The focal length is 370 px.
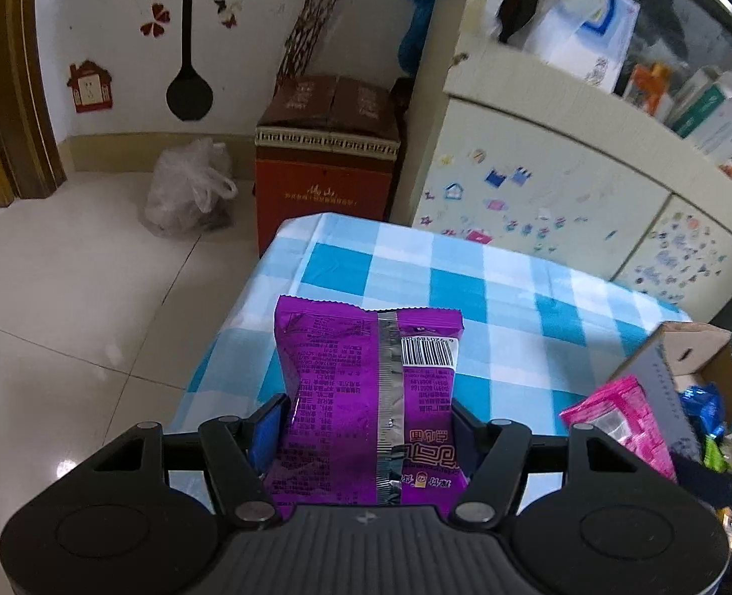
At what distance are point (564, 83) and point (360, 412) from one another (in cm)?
29.6

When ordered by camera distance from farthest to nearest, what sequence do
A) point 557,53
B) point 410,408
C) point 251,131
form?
point 251,131 → point 557,53 → point 410,408

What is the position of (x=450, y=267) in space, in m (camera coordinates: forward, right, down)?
(0.344, 0.079, -0.028)

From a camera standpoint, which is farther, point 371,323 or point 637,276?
point 637,276

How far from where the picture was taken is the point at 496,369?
0.902 ft

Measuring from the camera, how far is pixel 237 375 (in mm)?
240

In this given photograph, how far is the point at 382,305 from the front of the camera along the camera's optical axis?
0.302 m

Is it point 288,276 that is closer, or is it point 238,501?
point 238,501

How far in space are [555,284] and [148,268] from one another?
0.683 metres

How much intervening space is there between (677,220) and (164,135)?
3.386ft

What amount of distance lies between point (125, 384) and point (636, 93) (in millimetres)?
753

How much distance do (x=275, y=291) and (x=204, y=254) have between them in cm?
46.5

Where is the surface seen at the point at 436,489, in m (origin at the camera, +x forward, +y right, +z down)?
(0.120, 0.025, 0.069)

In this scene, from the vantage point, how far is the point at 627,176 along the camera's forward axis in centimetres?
28.7

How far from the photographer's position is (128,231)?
0.694 m

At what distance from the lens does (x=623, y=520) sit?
0.047 meters

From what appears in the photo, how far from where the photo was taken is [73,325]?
525mm

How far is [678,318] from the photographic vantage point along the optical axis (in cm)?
37.9

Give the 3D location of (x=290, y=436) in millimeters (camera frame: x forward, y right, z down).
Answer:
(127, -28, 50)

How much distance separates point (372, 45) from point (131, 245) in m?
0.634

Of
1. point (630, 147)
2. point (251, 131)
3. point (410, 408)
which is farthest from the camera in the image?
point (251, 131)

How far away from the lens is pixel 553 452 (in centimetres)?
8.4

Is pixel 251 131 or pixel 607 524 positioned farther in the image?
pixel 251 131
